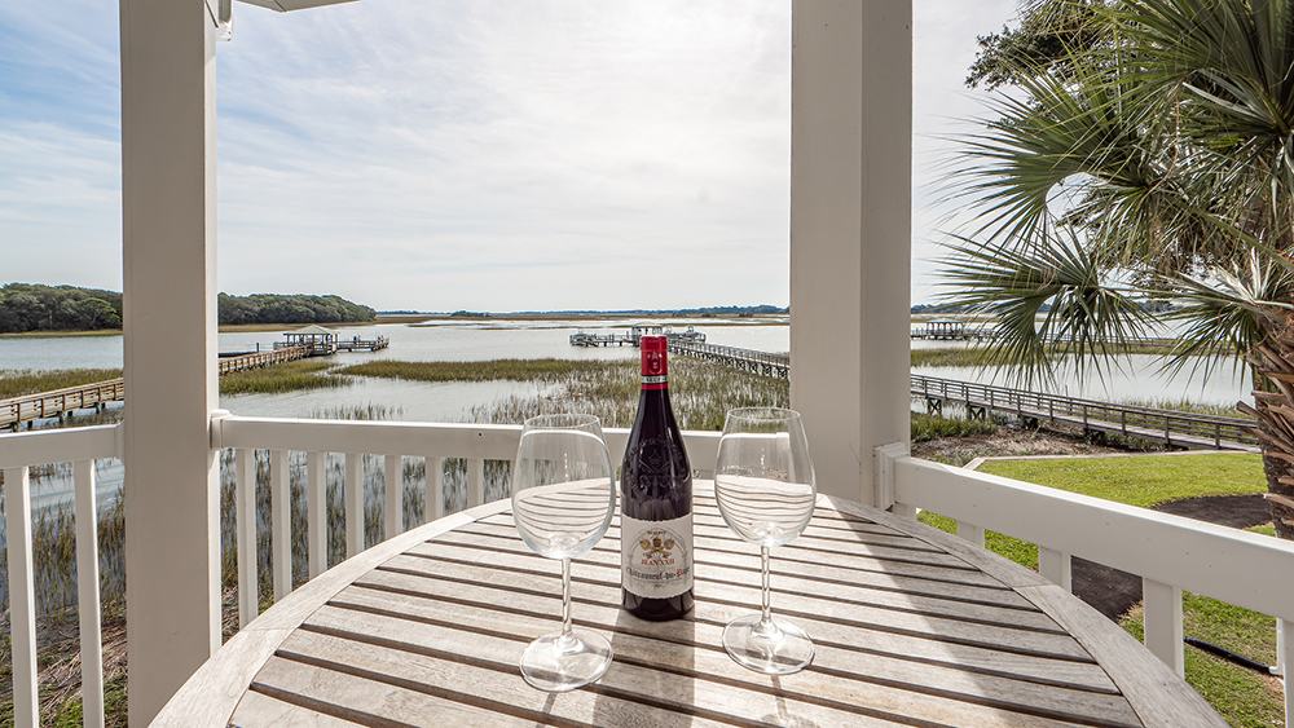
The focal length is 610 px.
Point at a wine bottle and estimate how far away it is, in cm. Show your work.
Location: (656, 502)
Edges: (654, 336), (656, 618)
Size in pixels = sqrt((656 - 654)^2 + (618 - 336)^2) = 282 px
Actual size ≈ 28.0 cm
Depth = focal length * actual size / size in pixels = 610 * 28.0 / 282 = 60.6 cm
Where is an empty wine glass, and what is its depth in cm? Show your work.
Location: (564, 532)
Edges: (562, 415), (564, 689)
Size in pixels = sqrt((564 - 562)^2 + (689 - 415)^2) = 274 px
Actual size ≈ 25.1 cm
Depth = focal length * actual size / size in pixels = 610 * 25.1 / 274 = 55.9 cm
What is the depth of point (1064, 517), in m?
0.841
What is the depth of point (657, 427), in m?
0.622
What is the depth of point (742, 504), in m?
0.575
